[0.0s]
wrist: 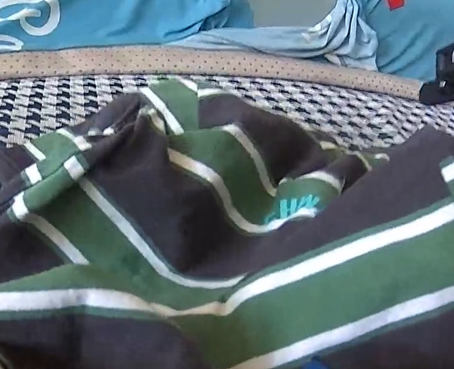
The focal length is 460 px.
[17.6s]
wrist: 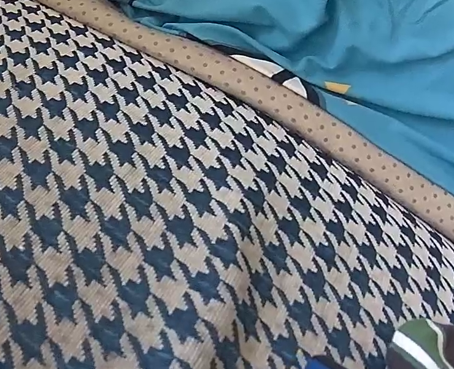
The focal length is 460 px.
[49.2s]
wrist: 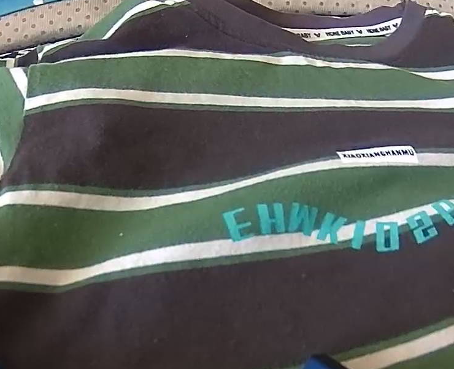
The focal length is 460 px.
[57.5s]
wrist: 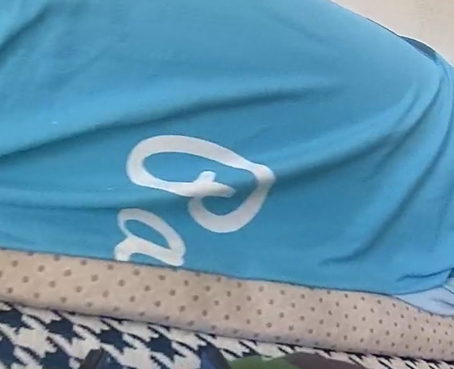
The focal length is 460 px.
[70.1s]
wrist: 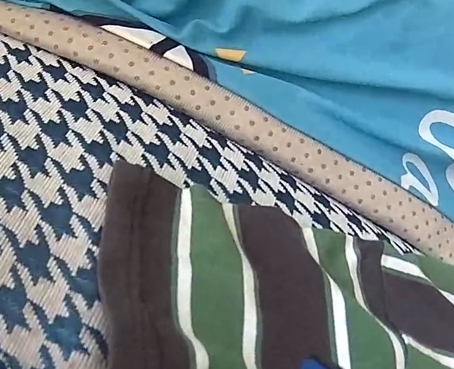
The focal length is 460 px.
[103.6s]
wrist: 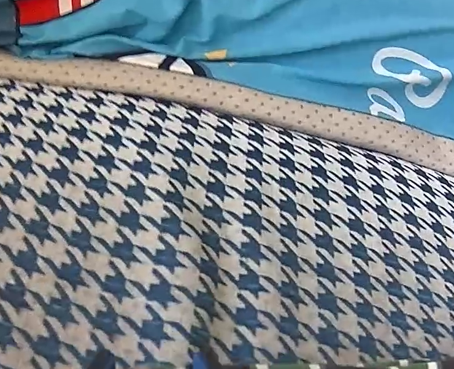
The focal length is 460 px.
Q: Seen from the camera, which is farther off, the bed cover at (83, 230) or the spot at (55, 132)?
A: The spot at (55, 132).
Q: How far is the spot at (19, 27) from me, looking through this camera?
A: 0.358 meters.
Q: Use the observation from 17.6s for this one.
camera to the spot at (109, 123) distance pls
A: 0.254 meters.
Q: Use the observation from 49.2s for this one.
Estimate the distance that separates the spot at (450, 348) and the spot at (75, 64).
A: 0.200 meters.
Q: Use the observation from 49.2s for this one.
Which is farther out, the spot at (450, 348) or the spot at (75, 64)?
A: The spot at (75, 64).
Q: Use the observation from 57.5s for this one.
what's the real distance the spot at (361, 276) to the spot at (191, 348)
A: 0.126 meters.
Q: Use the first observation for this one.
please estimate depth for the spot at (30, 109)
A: 0.362 meters.
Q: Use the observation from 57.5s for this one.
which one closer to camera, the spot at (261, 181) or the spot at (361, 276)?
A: The spot at (261, 181).
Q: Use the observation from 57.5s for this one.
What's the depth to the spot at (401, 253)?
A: 0.292 meters.
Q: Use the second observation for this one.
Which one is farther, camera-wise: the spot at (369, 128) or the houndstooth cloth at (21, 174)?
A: The spot at (369, 128).
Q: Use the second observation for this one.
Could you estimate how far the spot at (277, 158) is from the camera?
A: 0.289 meters.
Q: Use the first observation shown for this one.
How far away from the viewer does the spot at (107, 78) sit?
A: 0.439 meters.
